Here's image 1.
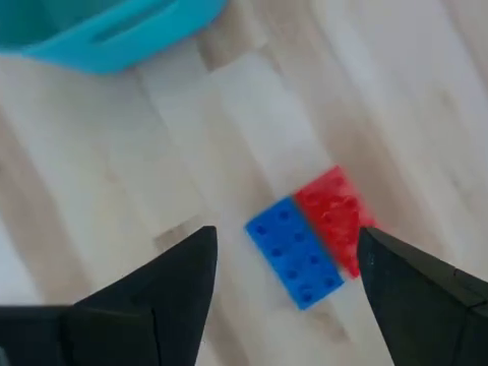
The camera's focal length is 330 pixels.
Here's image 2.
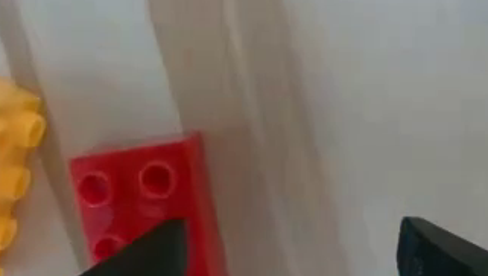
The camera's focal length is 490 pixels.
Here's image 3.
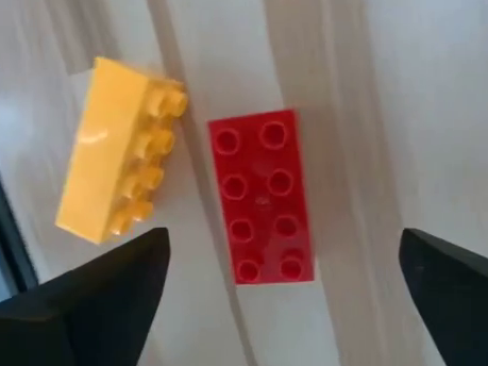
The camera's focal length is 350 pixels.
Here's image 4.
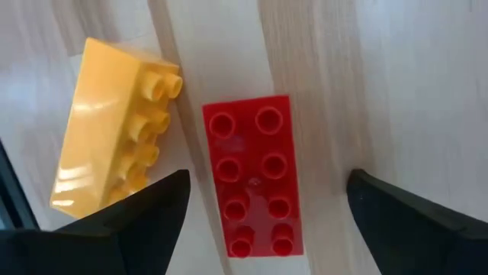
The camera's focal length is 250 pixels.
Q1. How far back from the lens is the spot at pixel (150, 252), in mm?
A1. 73

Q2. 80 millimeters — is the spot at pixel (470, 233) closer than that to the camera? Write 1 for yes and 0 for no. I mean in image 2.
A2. 0

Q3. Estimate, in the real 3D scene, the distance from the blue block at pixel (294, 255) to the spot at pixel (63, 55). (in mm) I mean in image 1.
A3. 161

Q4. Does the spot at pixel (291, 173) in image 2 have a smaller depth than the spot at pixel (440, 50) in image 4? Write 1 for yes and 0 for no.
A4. 0

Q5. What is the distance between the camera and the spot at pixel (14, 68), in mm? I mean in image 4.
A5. 101

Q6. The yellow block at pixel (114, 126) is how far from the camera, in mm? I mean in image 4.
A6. 75

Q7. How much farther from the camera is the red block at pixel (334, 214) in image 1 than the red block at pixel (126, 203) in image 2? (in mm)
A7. 70

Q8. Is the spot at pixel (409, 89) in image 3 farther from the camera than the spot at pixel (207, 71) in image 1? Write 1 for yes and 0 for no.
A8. 0

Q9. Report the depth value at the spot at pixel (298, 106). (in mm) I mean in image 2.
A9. 132

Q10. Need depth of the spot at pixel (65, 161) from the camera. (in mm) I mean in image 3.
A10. 158

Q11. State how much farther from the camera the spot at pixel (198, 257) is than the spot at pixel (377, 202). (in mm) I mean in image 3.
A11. 23

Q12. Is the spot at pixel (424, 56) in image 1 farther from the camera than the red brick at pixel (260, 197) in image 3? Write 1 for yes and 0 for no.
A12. 1

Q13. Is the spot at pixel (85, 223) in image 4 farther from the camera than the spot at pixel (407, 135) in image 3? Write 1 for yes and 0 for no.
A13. 0

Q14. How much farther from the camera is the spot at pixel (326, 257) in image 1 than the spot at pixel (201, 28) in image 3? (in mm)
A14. 62

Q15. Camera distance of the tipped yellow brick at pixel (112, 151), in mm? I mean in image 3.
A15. 113

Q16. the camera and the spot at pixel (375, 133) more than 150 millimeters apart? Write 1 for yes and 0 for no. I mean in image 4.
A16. 0

